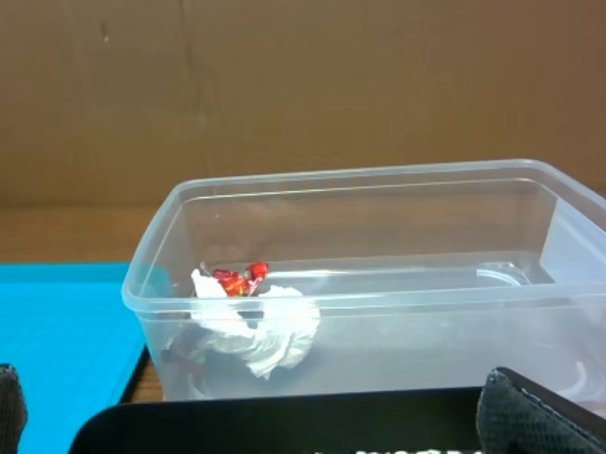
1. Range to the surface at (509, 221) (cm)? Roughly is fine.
44
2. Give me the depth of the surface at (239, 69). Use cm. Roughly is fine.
56
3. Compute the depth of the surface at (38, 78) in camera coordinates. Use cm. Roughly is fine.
57
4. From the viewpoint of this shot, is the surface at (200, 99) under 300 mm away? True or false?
false
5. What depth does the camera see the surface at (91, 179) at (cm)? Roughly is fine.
64
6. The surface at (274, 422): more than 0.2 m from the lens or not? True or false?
true
